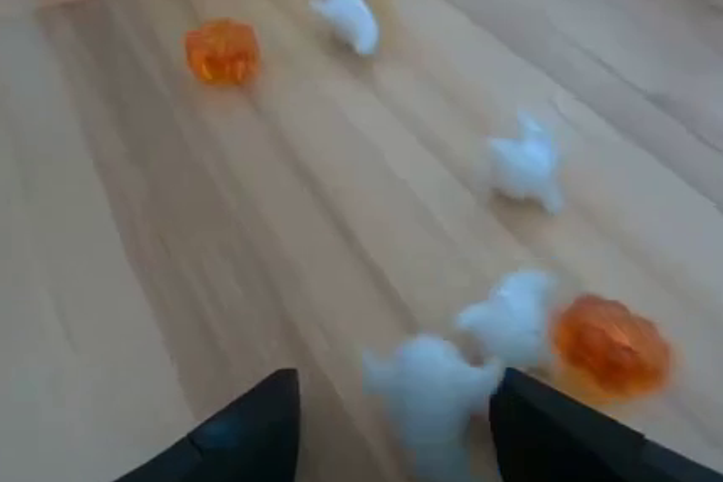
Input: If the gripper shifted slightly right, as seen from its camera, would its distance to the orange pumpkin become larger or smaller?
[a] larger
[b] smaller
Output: b
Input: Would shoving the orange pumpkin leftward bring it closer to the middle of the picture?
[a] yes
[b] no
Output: a
